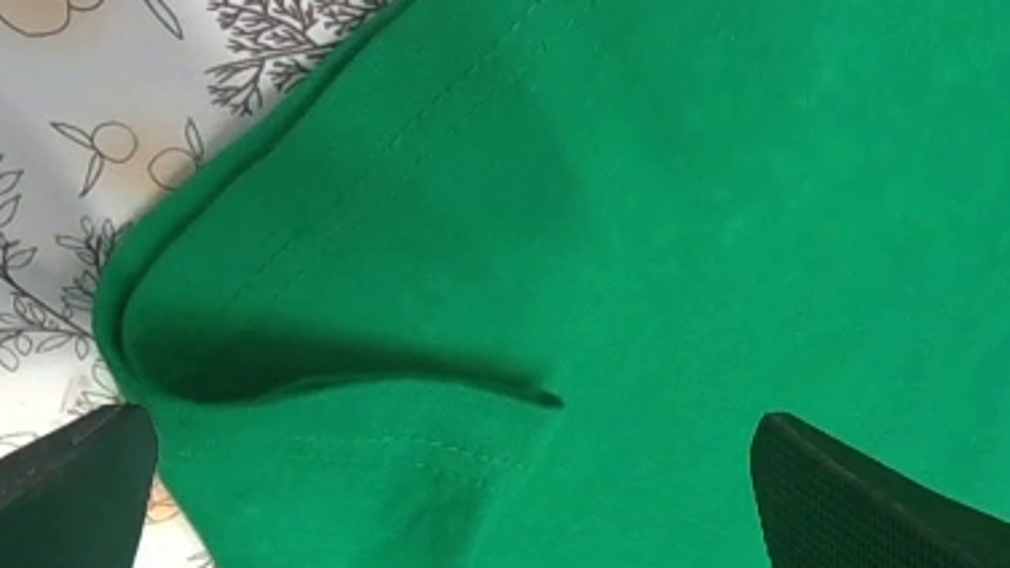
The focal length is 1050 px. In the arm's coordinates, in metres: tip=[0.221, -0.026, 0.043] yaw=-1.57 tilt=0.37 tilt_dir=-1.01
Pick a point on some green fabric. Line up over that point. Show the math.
Green fabric: at (863, 97)
Going straight down, the gripper lands at: (389, 309)
Offset right in the picture ≈ 0.082 m
Offset up in the picture ≈ 0.025 m
Picture right, in the arm's axes = (cos(yaw), sin(yaw)) = (cos(-1.57), sin(-1.57)) = (0.001, -1.000)
Picture up, in the arm's axes = (-sin(yaw), cos(yaw)) = (1.000, 0.001)
Move = offset right × picture right + offset up × picture up = 0.082 × (0.001, -1.000) + 0.025 × (1.000, 0.001) = (0.025, -0.082) m
Goal = tip + move = (0.221, -0.026) + (0.025, -0.082) = (0.246, -0.108) m
Distance to move = √(0.025² + (-0.082)²) = 0.086 m
Lined up to begin with (within 0.02 m)? 0.086 ≥ 0.02, so no
